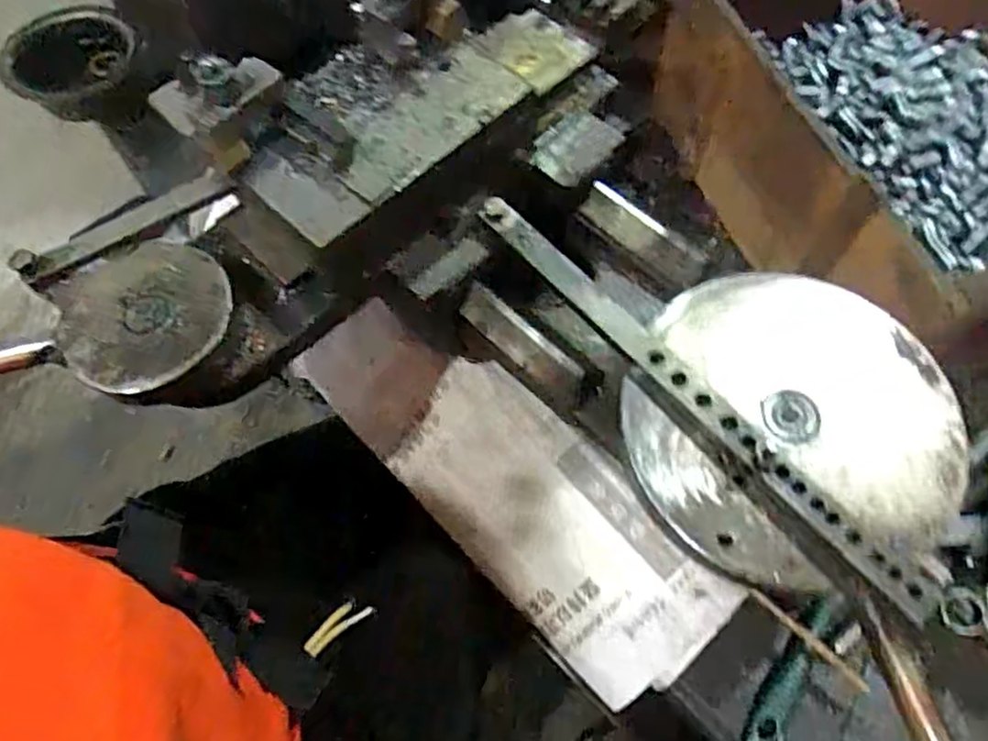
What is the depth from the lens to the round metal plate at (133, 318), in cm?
41.1
